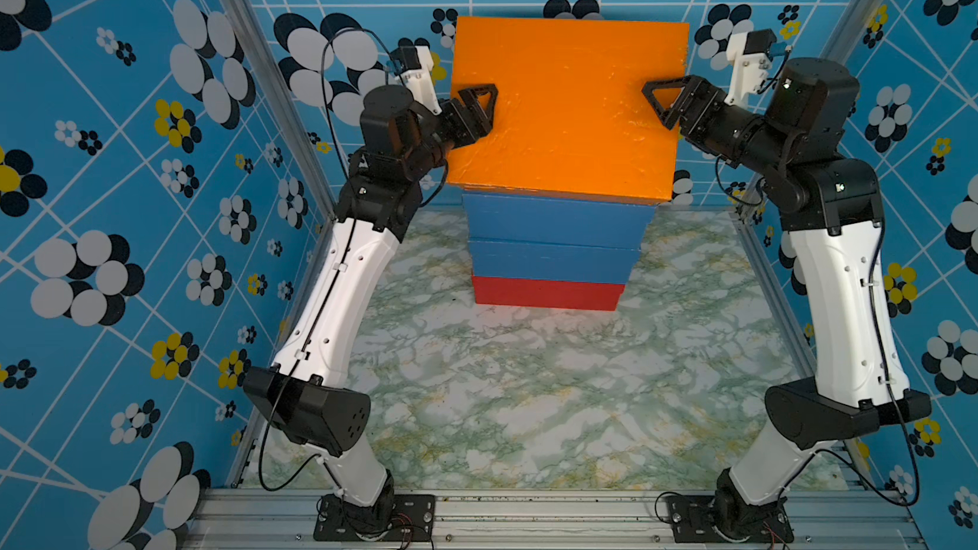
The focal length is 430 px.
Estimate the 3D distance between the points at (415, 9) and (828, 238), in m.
0.814
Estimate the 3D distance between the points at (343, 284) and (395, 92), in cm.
22.7
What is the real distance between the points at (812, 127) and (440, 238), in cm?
88.3
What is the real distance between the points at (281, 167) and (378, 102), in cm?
66.7
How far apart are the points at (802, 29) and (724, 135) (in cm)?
59.1
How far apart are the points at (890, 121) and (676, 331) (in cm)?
56.2
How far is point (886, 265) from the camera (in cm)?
79.6
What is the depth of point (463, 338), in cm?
97.7
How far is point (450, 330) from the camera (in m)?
0.992
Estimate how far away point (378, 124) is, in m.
0.473
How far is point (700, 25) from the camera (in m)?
0.887
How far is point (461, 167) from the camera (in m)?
0.655
